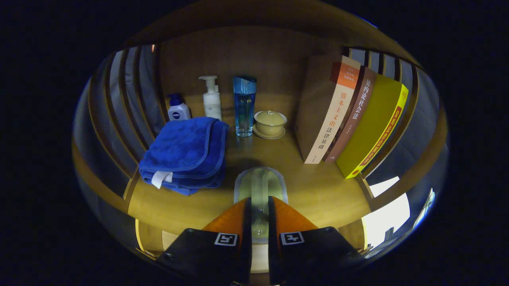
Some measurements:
Measured from the camera, the small blue-capped bottle at <178, 108> is 0.286 metres away.
From the look of it, the folded blue towel at <185, 153> is 0.201 metres from the camera.
The span of the tall blue bottle at <244, 106> from edge to edge is 0.047 metres.
In terms of distance to the camera, between the saucer at <271, 137> and the tall blue bottle at <244, 106> the larger belongs to the saucer.
The wooden countertop at <318, 191> has a depth from the camera of 0.233 metres.
